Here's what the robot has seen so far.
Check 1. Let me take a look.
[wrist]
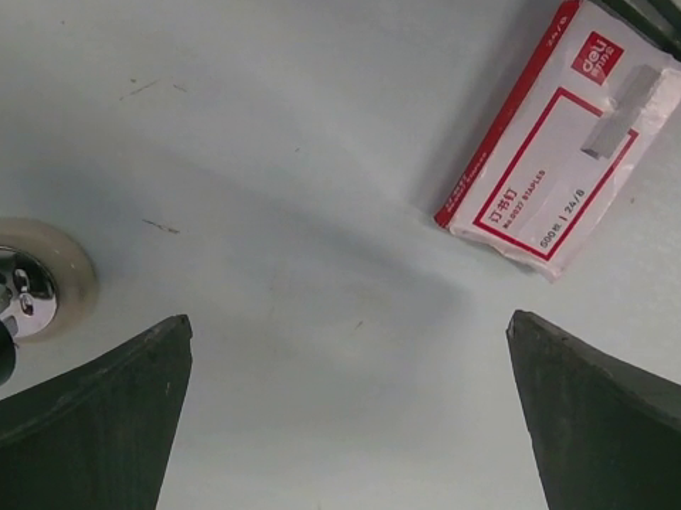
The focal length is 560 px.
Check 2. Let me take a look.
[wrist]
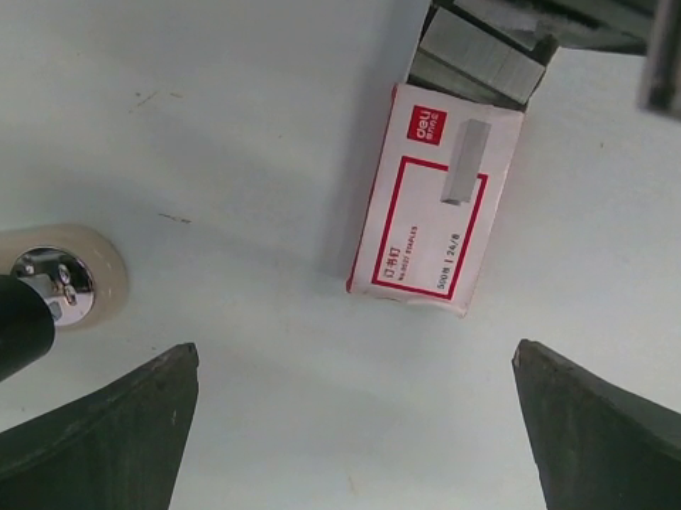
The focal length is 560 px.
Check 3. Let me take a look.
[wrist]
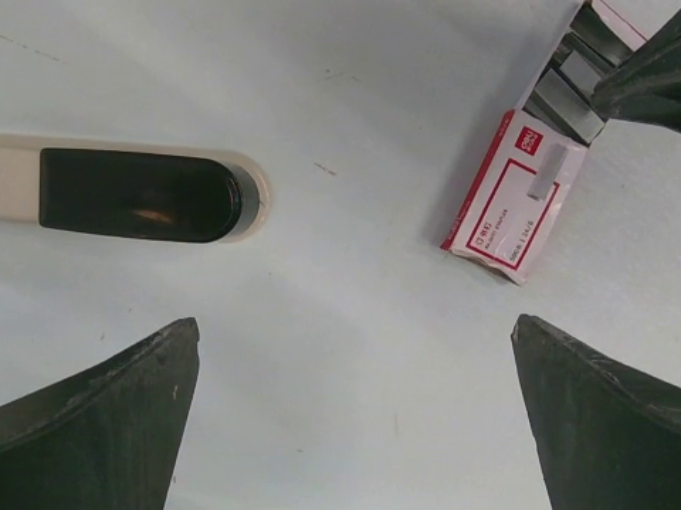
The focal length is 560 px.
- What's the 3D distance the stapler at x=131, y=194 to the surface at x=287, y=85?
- About 0.087 m
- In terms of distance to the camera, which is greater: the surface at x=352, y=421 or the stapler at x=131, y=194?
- The surface at x=352, y=421
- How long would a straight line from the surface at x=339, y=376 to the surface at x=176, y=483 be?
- About 0.085 m
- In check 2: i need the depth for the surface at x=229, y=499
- About 0.227 m
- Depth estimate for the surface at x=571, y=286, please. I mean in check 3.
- About 0.257 m
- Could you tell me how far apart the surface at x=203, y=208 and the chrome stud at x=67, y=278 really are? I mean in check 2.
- About 0.051 m
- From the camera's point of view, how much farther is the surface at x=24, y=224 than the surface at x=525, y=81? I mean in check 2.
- About 0.032 m
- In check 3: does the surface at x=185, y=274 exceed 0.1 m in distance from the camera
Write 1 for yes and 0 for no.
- 1
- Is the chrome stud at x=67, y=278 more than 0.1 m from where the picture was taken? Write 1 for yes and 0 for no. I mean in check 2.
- 1
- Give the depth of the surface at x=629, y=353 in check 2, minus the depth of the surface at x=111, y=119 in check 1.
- 0.042 m
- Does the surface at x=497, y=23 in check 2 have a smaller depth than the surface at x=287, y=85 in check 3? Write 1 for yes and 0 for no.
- 1
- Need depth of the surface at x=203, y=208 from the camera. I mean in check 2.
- About 0.185 m
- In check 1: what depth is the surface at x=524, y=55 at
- About 0.148 m
